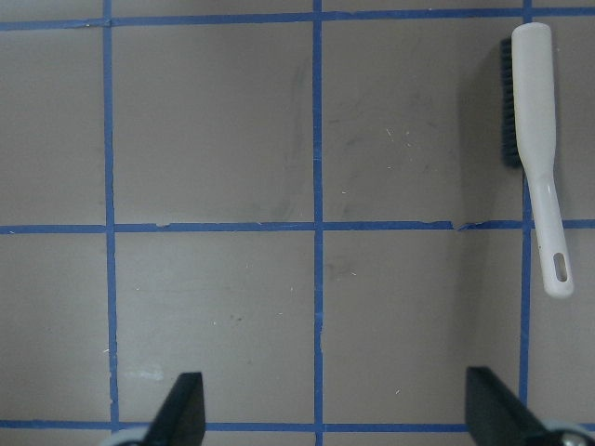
Depth estimate for the spot at 48,341, please. Use a full sentence. The estimated depth of the spot at 48,341 from the camera is 515 mm.
In this picture, how far from the camera is the spot at 574,54? Use a full sentence. The spot at 574,54 lies at roughly 476 mm from the camera.
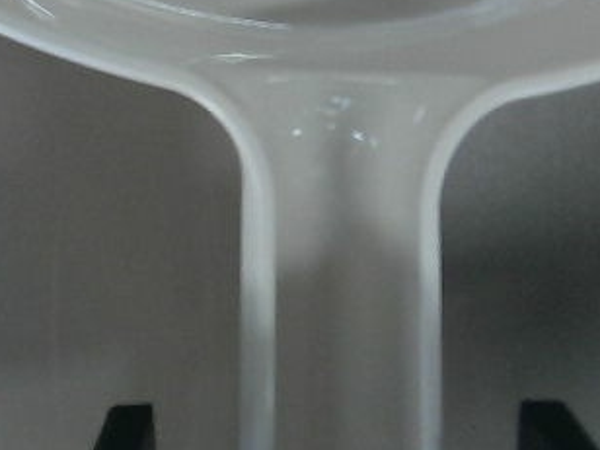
Depth estimate for the spot at 90,425, please. Use a full sentence. The estimated depth of the spot at 90,425 from the camera is 212 mm.
In this picture, how far from the camera is the spot at 552,104? Use a full sentence. The spot at 552,104 lies at roughly 214 mm from the camera.
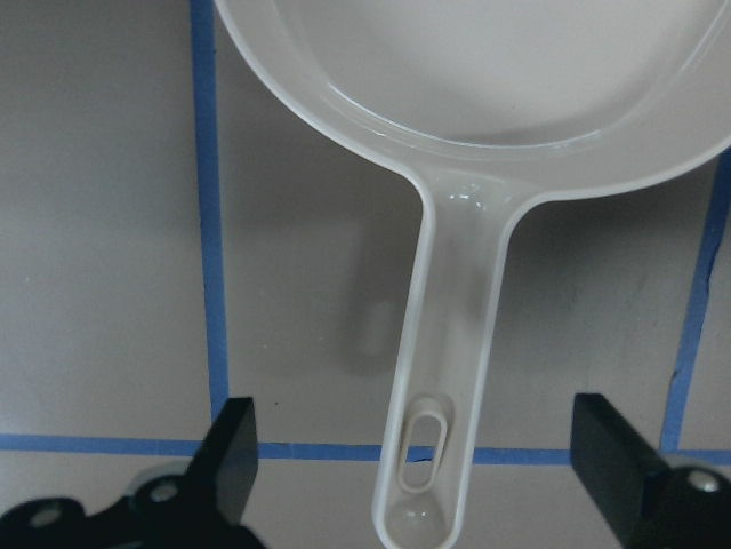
Depth estimate for the spot at 256,92, please. Use a full sentence. The estimated depth of the spot at 256,92 from the camera is 235 mm.
In this picture, how far from the camera is the spot at 376,97? Use a full sentence. The spot at 376,97 lies at roughly 232 mm from the camera.
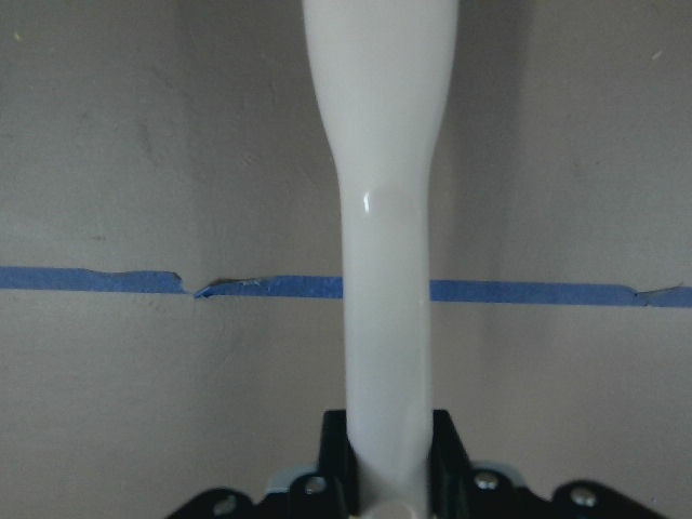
Depth estimate for the spot at 523,152, please. Use a full sentence. The estimated depth of the spot at 523,152 from the camera is 188 mm.
In this picture, how far from the camera is the spot at 464,441? Use a full sentence. The spot at 464,441 lies at roughly 238 mm from the camera.
